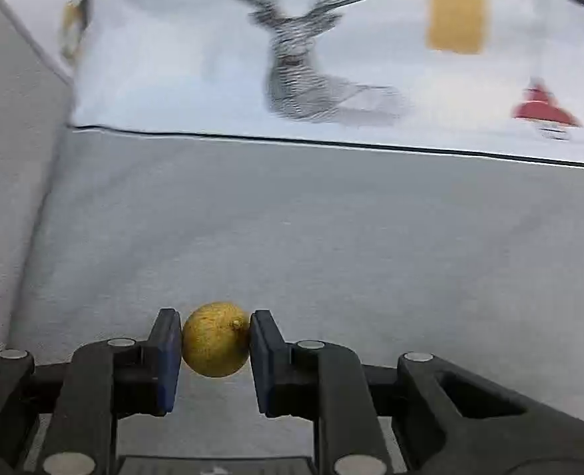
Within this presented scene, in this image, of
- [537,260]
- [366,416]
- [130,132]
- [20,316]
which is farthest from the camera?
[130,132]

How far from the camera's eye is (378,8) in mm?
421

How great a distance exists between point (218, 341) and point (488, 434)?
92mm

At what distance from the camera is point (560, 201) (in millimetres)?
371

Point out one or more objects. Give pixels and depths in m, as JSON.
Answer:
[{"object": "grey sofa seat", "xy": [366, 263], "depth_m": 0.318}, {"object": "small round yellow-brown fruit", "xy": [216, 340], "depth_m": 0.145}]

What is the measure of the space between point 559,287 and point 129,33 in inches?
16.46

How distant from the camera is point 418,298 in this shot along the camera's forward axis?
0.305m

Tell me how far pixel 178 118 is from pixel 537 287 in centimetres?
30.0

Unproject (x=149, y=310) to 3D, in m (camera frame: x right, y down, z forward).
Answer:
(-0.081, 0.043, 0.275)

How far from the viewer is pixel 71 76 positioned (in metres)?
0.321

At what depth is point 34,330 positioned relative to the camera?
0.255 m

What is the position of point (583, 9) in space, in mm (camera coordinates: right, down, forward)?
(321, -229, 422)

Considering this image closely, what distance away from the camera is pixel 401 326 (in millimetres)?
291

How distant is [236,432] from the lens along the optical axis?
0.240m

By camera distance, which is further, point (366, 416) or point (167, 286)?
point (167, 286)

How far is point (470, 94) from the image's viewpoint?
0.435 meters

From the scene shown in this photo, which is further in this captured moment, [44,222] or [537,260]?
[537,260]

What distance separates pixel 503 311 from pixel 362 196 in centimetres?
12.8
